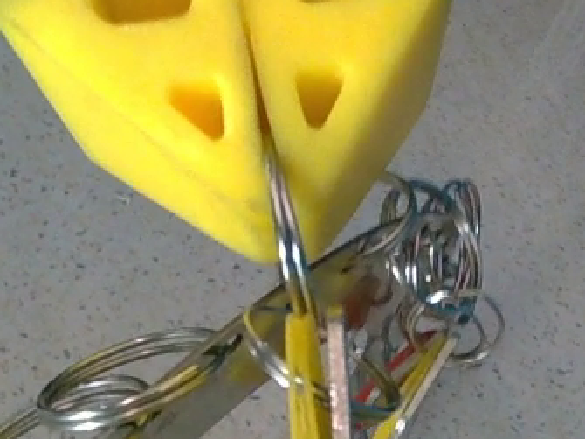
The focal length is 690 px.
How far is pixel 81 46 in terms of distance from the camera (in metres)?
0.068

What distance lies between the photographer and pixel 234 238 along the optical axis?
0.076 m

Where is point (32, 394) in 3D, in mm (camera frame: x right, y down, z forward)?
(-104, 70, 277)

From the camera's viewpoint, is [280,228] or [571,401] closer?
[280,228]

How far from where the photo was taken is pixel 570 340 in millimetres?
366

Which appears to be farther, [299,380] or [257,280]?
[257,280]

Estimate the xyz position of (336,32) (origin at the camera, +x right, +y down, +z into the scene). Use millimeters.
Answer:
(4, -19, 70)

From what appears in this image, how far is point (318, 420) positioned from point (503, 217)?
0.377m

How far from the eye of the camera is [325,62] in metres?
0.069

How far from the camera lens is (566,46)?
0.616m

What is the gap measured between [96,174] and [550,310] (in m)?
0.261

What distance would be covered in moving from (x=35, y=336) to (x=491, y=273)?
0.243m

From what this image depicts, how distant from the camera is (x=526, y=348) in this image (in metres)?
0.355

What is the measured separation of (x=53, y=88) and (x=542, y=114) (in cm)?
50.4

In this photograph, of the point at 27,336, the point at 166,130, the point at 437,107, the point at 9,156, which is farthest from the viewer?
the point at 437,107

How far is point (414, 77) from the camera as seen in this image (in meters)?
0.078

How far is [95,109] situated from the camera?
0.235ft

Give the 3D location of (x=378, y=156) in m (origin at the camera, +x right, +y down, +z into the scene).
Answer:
(0.010, -0.007, 0.081)

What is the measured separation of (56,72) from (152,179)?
1.4cm

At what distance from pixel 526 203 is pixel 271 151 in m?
0.403

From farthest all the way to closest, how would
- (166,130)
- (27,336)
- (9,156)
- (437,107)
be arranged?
(437,107), (9,156), (27,336), (166,130)

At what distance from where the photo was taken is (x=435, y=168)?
17.42 inches

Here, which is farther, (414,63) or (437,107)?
(437,107)
